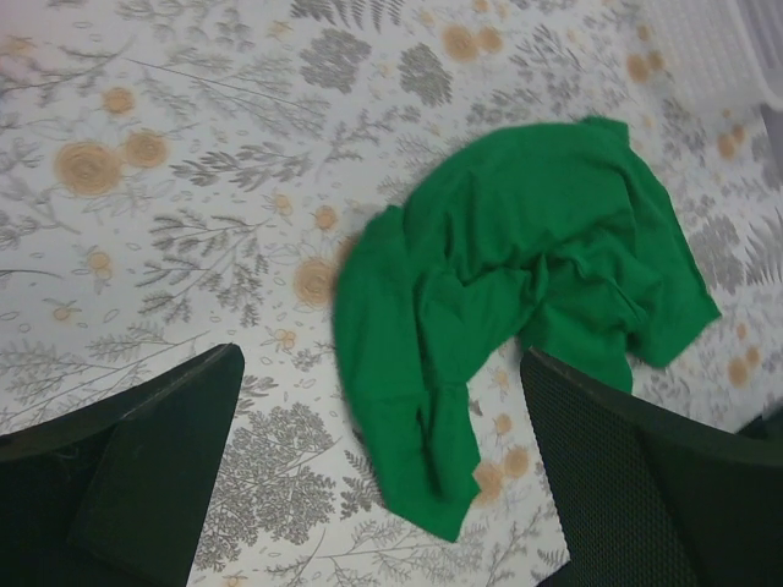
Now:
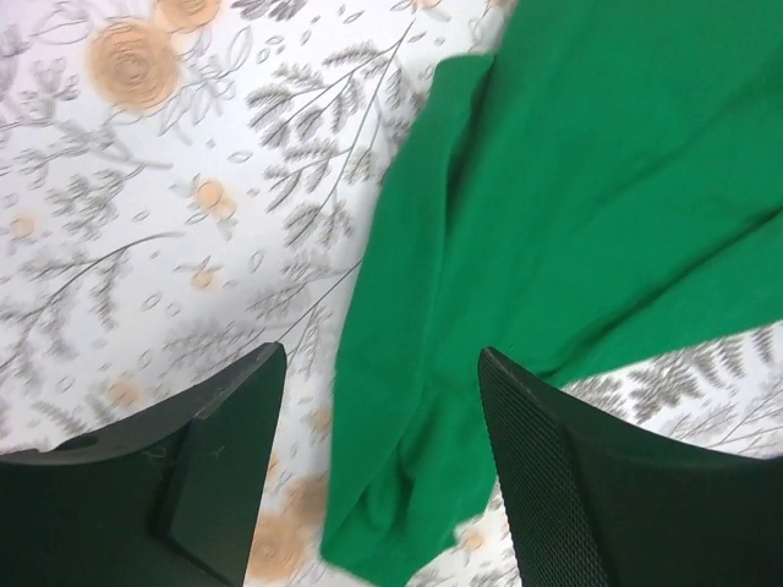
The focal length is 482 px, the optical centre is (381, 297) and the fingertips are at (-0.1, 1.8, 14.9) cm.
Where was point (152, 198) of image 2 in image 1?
[53, 247]
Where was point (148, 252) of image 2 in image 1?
[29, 280]
